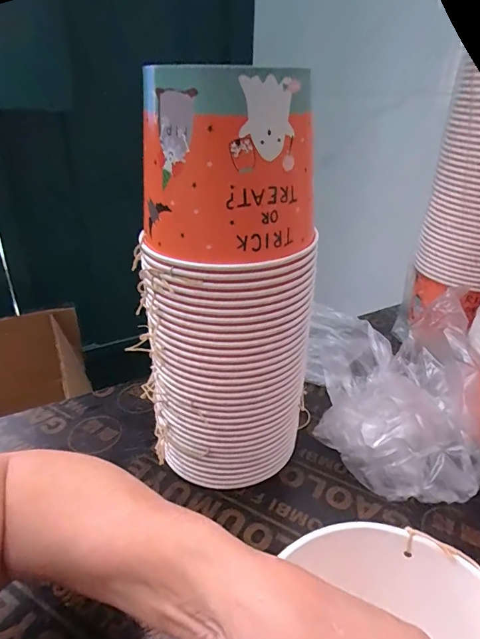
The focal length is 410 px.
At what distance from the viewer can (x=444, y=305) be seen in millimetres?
508

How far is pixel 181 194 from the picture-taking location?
0.997 feet

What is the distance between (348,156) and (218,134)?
0.83 metres

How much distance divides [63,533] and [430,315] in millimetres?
462

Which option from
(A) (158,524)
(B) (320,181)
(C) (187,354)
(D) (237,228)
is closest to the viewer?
(A) (158,524)

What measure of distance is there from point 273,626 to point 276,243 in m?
0.25

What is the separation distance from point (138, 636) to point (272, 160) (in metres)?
0.38

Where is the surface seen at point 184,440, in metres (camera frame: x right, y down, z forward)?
(-0.059, 0.127, 0.430)

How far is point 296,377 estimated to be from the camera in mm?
455

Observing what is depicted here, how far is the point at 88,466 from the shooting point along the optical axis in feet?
0.93

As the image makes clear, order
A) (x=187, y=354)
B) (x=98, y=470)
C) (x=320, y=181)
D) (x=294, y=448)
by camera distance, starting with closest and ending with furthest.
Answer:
(x=98, y=470), (x=187, y=354), (x=294, y=448), (x=320, y=181)

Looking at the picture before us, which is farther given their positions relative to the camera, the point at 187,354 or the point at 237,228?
the point at 187,354

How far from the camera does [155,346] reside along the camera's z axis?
0.39 metres

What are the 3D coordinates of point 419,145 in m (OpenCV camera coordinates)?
(0.423, -0.409, 0.959)

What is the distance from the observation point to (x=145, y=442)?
1.636 feet

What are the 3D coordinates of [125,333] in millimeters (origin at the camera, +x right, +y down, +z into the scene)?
(-379, 45, 1354)

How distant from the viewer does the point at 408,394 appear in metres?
0.46

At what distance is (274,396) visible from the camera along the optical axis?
452 millimetres

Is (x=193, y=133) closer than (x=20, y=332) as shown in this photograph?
Yes

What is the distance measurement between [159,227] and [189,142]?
0.230 ft

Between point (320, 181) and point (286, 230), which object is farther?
point (320, 181)

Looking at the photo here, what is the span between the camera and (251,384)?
443 mm

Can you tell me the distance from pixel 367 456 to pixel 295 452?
3.84 inches
